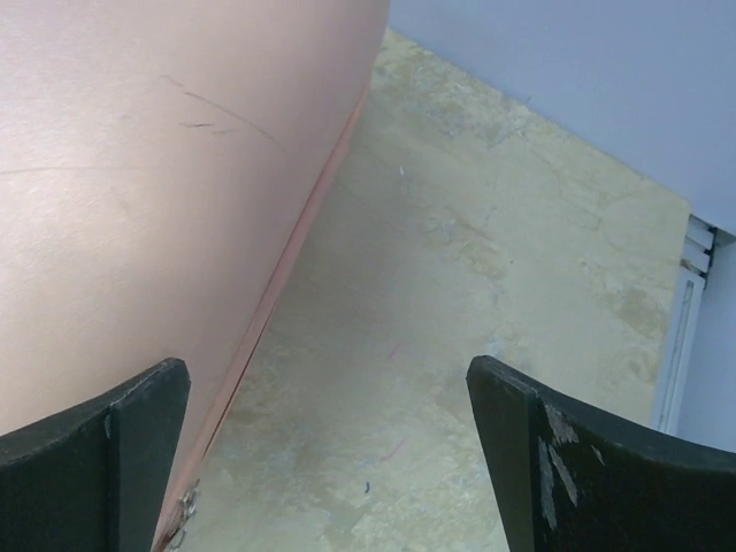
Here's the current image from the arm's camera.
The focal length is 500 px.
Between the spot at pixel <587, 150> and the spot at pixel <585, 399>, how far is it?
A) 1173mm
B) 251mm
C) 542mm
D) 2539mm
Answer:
B
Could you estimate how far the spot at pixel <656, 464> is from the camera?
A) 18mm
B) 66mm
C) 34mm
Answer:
B
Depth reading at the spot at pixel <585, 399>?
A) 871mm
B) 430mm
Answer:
B
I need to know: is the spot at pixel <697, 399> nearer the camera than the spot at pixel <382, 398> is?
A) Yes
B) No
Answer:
B
